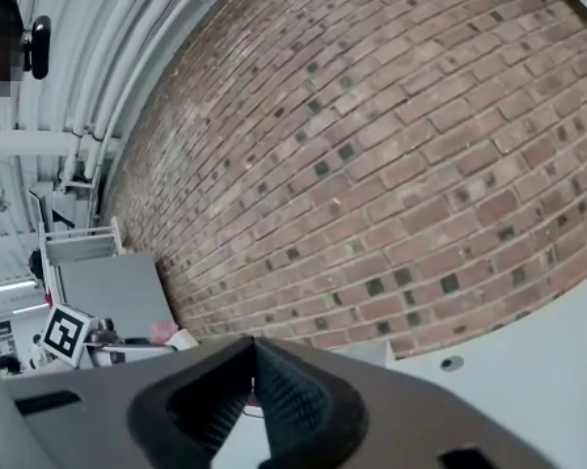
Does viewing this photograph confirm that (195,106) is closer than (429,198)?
No

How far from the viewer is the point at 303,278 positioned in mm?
603

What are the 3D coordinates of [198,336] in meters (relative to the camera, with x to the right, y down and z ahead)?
(-0.493, 0.550, 0.901)

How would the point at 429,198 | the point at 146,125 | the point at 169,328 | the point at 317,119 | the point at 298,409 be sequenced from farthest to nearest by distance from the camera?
the point at 146,125 > the point at 317,119 > the point at 429,198 > the point at 169,328 > the point at 298,409

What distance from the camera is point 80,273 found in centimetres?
57.2

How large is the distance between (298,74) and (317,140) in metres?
0.25

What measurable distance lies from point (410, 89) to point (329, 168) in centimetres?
30.4

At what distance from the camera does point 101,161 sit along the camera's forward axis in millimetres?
1109

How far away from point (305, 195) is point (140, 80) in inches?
61.13

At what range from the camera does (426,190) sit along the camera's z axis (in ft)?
1.44

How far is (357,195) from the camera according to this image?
515mm

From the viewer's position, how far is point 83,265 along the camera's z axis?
59.4cm

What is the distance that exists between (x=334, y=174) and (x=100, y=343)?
59.9 cm

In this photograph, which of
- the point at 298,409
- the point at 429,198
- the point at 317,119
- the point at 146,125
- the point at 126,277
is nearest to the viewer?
the point at 298,409

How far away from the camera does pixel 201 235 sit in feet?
2.63

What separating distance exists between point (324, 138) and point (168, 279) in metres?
1.07

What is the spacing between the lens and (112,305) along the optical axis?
2.121 ft

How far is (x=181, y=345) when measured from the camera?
0.720ft

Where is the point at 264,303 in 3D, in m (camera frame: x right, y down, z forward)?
(-0.102, 0.248, 0.680)

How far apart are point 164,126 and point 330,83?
936 mm

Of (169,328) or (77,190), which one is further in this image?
(77,190)

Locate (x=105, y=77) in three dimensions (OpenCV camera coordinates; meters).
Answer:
(-1.245, -1.126, 0.770)

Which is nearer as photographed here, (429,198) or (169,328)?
(169,328)
